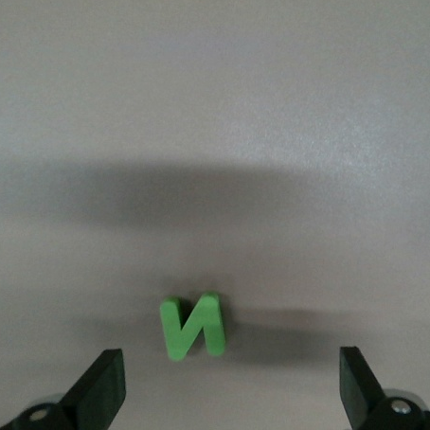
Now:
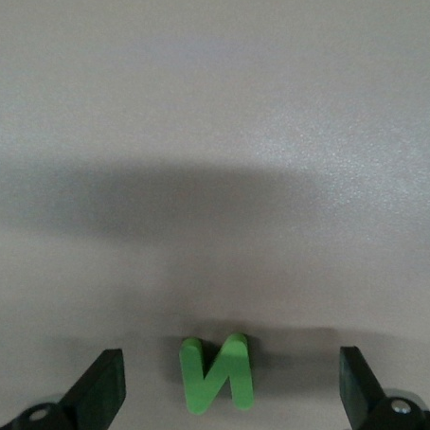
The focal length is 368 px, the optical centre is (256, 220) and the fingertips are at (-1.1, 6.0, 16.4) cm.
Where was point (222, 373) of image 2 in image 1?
[196, 324]
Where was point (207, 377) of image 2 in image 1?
[184, 328]
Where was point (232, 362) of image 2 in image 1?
[205, 314]
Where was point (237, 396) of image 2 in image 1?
[210, 343]
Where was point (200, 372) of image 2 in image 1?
[178, 324]
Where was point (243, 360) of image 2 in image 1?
[215, 313]
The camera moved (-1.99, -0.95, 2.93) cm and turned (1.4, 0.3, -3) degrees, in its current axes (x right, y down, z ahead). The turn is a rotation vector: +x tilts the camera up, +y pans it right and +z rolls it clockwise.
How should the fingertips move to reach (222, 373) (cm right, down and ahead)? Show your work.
In image 1: (196, 324)
Lens distortion: small
With the camera's turn undone = (196, 324) rotated by (-1.4, -0.3, 3) degrees = (188, 331)
Disparity in y = 331 - 373 = -42 px
Pixels from centre = 331 - 220 = 111 px
Depth = (focal length · move down - pixels from centre · move ahead) / disparity = (368 · (-0.95) - 111 · 2.93) / (-42) = (-349.6 - 325.23) / (-42) = -674.83 / (-42) = 16.1 cm
Right of the camera = (x - centre x) · depth / focal length = (222 - 256) · 16.1 / 368 = -1.5 cm
Down from the camera = (y - centre y) · depth / focal length = (373 - 220) · 16.1 / 368 = 6.7 cm
Offset = (right, down, depth) - fingertips = (-1.5, 6.7, 16.1) - (-1.1, 6.0, 16.4) = (-0.4, 0.7, -0.3) cm
Would the fingertips close on that exact spot? yes
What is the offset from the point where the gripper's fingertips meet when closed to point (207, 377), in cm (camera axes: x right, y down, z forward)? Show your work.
In image 1: (184, 328)
Lens distortion: small
With the camera's turn undone = (184, 328) rotated by (-1.4, -0.3, 3) degrees = (176, 334)
Disparity in y = 334 - 377 = -43 px
Pixels from centre = 334 - 220 = 114 px
Depth = (focal length · move down - pixels from centre · move ahead) / disparity = (368 · (-0.95) - 114 · 2.93) / (-43) = (-349.6 - 334.02) / (-43) = -683.62 / (-43) = 15.9 cm
Right of the camera = (x - centre x) · depth / focal length = (207 - 256) · 15.9 / 368 = -2.1 cm
Down from the camera = (y - centre y) · depth / focal length = (377 - 220) · 15.9 / 368 = 6.8 cm
Offset = (right, down, depth) - fingertips = (-2.1, 6.8, 15.9) - (-1.1, 6.0, 16.4) = (-1.0, 0.8, -0.5) cm
Would the fingertips close on that exact spot? yes
